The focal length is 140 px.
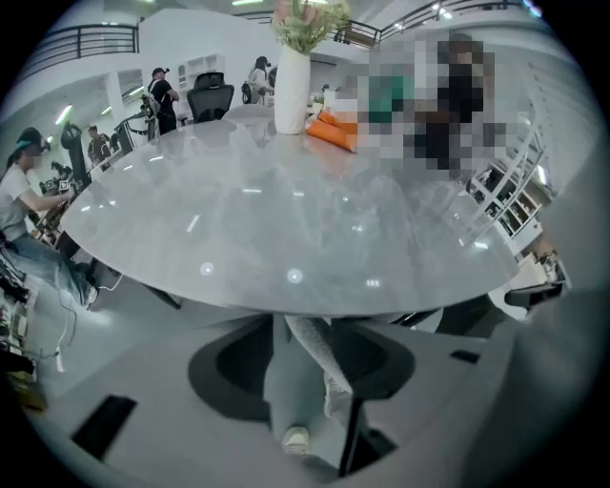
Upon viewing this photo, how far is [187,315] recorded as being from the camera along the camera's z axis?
61.1 cm

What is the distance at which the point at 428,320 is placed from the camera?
0.723 m

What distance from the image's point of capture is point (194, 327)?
0.586 meters

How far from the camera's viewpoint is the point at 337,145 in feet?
0.809

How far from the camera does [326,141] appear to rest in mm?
262

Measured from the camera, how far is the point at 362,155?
0.239 m

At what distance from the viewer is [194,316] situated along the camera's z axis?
2.029 ft
